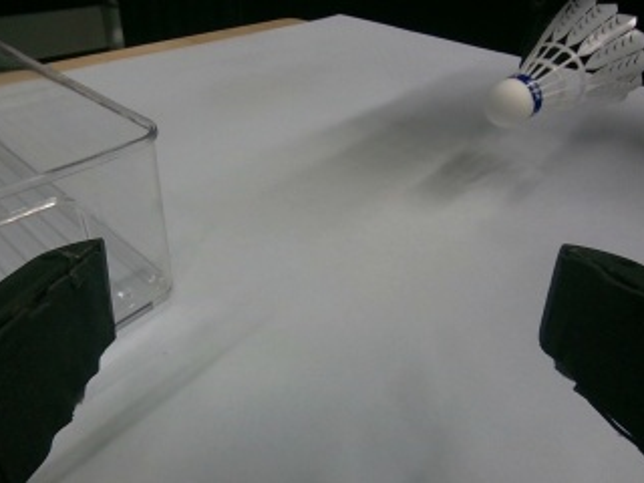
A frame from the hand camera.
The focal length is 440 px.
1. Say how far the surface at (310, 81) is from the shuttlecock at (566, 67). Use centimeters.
Approx. 24.2 cm
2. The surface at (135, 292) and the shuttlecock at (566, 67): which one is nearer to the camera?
The surface at (135, 292)
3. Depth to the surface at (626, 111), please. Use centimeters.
Approx. 45.7 cm
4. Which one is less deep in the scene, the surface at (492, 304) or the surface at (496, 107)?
The surface at (492, 304)
